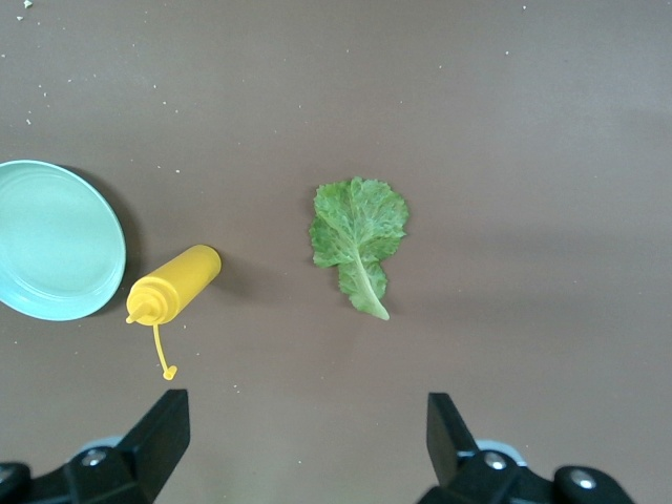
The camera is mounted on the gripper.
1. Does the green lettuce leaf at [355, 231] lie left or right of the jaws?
right
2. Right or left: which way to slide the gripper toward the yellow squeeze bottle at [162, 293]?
left
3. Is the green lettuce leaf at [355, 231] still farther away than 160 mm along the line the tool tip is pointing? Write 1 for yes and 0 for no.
1
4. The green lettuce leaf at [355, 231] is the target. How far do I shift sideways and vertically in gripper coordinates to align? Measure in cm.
right 3.3 cm, up 4.9 cm
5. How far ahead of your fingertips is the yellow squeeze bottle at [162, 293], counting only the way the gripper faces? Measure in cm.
around 20.4 cm
